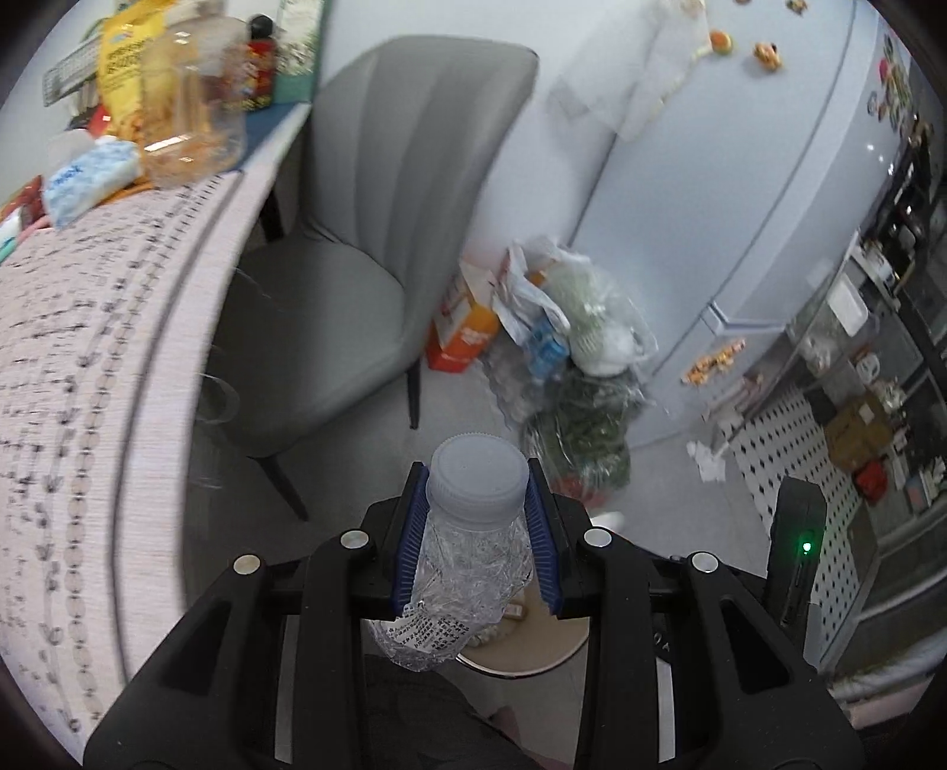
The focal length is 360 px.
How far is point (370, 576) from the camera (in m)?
0.069
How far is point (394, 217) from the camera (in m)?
0.601
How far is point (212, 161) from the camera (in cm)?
24.7
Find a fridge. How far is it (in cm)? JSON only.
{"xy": [721, 217], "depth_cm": 53.5}
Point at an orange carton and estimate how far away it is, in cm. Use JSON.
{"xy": [465, 324], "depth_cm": 94.8}
